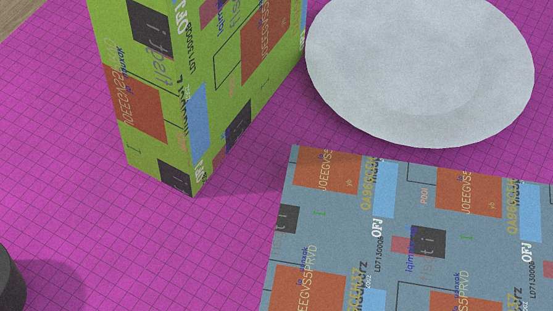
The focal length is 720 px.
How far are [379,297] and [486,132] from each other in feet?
0.57

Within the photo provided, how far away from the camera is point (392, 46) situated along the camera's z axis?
0.62m

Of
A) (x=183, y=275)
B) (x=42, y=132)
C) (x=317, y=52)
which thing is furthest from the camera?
(x=317, y=52)

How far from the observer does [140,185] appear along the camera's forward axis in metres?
0.54

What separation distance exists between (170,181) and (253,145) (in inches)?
2.87

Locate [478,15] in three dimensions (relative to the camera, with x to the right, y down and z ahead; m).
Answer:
(0.177, -0.123, 0.631)

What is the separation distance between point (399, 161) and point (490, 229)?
78mm

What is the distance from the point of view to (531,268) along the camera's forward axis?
47.1 cm

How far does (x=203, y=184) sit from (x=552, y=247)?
0.815 feet

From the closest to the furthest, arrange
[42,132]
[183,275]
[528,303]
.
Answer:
[528,303] → [183,275] → [42,132]

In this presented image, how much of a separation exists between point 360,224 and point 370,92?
143 millimetres

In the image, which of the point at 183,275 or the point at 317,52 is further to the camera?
the point at 317,52

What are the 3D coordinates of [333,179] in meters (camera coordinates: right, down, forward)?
(0.040, 0.017, 0.506)

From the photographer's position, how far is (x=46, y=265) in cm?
49.8

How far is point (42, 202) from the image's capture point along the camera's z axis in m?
0.53

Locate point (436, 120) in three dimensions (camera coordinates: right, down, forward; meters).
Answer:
(0.127, -0.028, 0.569)

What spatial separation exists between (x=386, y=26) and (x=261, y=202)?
8.25 inches

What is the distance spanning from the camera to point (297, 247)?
1.559 ft

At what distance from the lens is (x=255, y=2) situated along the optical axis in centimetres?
47.5

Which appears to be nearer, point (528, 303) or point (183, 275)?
point (528, 303)

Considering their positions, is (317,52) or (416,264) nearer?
(416,264)

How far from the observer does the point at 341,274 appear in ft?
1.53

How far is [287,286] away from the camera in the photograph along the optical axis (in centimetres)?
46.0
